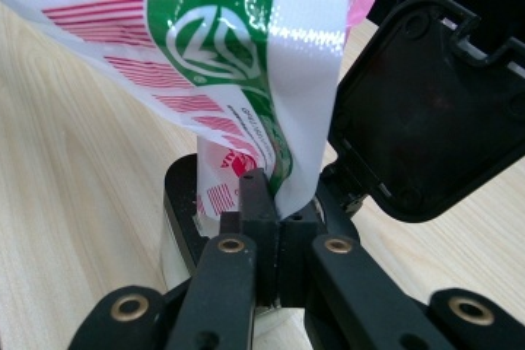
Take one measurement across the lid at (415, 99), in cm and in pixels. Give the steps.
True span ~ 7.3 cm
Opposite edges: (357, 58), (507, 164)
Span in pixels = sqrt((507 - 357)**2 + (164 - 58)**2) = 184 px
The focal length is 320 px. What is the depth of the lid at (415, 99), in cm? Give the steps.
Depth = focal length * true span / span in pixels = 320 * 7.3 / 184 = 12.7 cm
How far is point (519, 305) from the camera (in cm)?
23.7
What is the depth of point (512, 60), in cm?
10.1
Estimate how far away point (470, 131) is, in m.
0.112
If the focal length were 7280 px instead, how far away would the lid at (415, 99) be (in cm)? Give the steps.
Depth = focal length * true span / span in pixels = 7280 * 7.3 / 184 = 288.8 cm
